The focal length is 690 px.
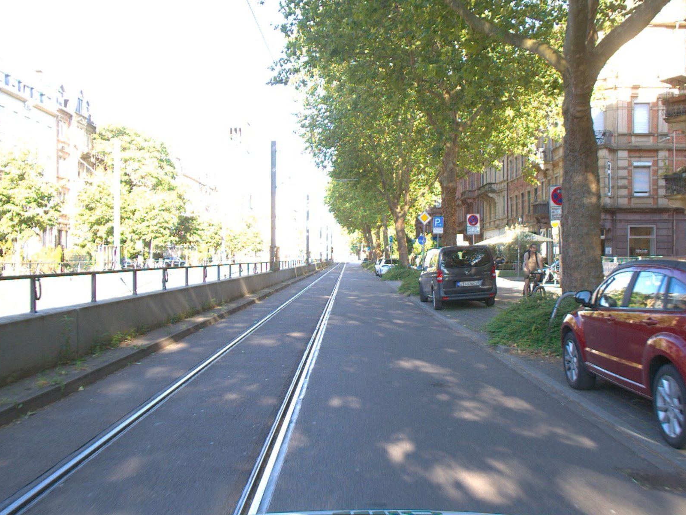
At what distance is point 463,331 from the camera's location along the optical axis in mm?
16088

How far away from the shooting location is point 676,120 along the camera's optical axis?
3326 cm

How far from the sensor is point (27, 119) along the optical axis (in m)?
66.7

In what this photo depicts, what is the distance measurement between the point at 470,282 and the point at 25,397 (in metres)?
15.2

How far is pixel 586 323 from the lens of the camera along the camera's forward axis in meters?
8.32

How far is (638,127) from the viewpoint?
152ft

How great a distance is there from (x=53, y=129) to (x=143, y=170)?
10.5m

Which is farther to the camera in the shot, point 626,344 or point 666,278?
point 626,344

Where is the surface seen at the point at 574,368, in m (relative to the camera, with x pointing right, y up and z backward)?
(2.91, -1.33, -8.69)

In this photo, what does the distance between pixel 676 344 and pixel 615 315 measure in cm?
176

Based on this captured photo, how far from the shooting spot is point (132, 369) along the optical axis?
1005cm

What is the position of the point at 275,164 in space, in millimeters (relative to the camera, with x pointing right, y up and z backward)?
(-3449, 4510, -35318)

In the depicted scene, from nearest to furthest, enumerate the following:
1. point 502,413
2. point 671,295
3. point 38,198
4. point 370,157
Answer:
point 671,295 < point 502,413 < point 38,198 < point 370,157

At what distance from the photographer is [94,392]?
8.31 metres

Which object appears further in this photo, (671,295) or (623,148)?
(623,148)

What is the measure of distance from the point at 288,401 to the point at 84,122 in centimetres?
7867

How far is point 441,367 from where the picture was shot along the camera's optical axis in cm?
1076

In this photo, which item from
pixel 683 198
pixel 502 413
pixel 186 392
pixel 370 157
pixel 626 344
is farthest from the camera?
pixel 370 157

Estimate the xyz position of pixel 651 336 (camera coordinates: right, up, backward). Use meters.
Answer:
(2.86, -0.70, -6.39)

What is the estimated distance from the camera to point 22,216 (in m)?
42.8

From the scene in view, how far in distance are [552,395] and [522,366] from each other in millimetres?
2049

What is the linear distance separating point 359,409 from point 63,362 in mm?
3798
